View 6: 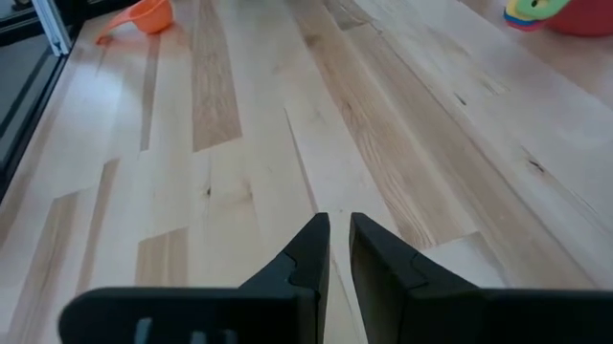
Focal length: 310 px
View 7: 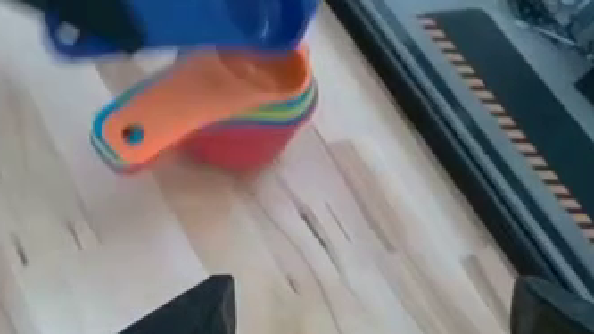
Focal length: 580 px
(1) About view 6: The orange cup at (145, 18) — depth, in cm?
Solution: Around 42.1 cm.
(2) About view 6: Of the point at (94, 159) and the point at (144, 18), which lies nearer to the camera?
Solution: Closer: the point at (94, 159)
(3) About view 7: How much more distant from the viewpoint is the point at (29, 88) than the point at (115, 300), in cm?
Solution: By about 5.7 cm.
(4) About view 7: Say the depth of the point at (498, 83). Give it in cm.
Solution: Around 250.8 cm.
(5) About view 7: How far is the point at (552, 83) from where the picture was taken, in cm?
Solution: Its depth is about 279.3 cm.
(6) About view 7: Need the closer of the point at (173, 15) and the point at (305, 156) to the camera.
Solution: The point at (173, 15) is the nearer one.
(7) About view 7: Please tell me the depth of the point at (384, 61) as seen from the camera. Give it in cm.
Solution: Somewhere near 48.7 cm.
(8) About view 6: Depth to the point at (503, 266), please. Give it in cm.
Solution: Roughly 16.3 cm.
